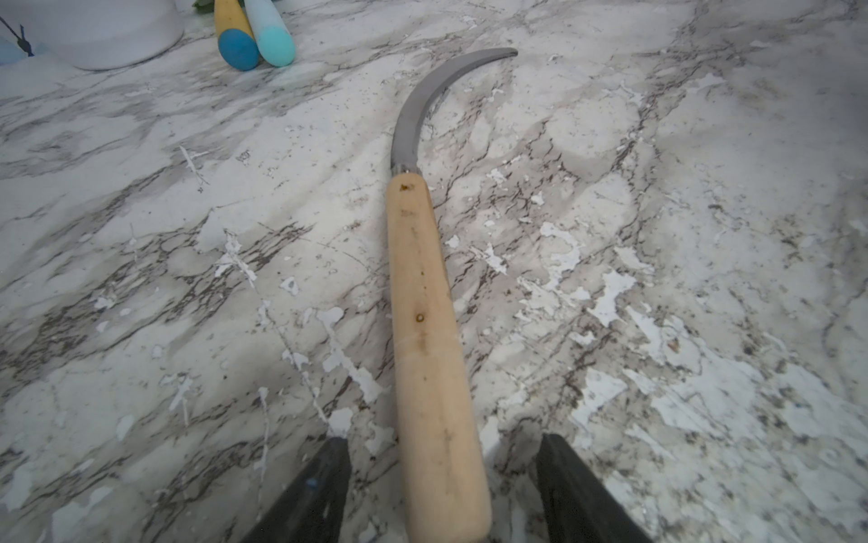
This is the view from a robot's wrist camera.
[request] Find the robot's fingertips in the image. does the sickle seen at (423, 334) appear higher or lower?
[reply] higher
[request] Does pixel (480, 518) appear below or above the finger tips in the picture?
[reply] below
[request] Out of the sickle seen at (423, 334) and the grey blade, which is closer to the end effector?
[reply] sickle
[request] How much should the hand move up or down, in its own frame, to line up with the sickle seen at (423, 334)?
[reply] up 3.1 cm
